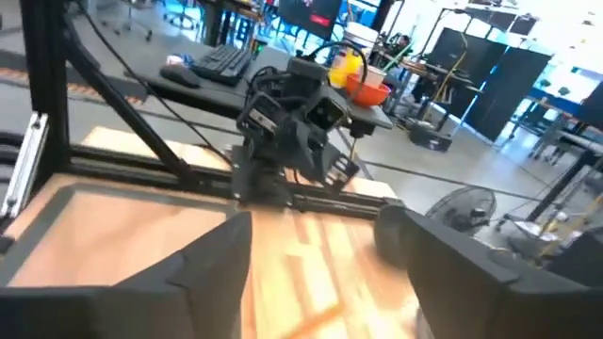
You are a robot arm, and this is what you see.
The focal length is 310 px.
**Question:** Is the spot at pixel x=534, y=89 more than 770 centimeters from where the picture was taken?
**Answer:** No.

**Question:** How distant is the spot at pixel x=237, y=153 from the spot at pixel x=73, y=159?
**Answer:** Around 31.3 centimeters.

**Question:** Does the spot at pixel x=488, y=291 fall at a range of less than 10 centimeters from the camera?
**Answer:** Yes.

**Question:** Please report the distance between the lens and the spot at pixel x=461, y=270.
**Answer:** Around 7.2 centimeters.

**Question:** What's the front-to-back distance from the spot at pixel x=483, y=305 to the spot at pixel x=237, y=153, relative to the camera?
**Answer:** Around 64.6 centimeters.

